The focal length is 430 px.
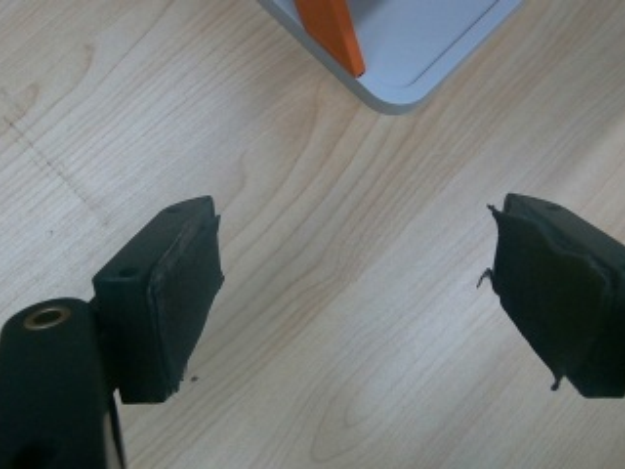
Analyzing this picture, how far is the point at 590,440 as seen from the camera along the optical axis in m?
0.206

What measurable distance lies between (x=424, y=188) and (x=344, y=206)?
1.74 inches

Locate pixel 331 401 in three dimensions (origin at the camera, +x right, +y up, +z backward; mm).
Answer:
(9, -79, -201)

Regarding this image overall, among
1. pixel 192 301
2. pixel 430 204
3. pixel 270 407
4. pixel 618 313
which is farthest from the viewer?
pixel 430 204

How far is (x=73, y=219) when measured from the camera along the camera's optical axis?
0.680 feet

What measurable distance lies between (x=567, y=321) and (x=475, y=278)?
14.2 cm

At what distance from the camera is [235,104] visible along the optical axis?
0.732ft

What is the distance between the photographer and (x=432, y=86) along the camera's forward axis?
0.222 m

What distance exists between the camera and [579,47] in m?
0.244

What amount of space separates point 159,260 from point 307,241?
0.138m

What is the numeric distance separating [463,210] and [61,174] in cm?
20.3

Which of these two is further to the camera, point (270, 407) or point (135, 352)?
point (270, 407)

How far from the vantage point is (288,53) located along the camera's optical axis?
23.0 centimetres

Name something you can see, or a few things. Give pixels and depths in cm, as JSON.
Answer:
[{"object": "orange leg", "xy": [336, 30], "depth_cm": 19.8}]

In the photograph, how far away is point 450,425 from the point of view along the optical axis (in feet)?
0.665

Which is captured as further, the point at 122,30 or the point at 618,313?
the point at 122,30

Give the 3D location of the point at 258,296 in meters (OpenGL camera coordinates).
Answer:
(-0.026, -0.030, -0.207)

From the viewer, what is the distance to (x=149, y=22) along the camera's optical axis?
22.7 cm
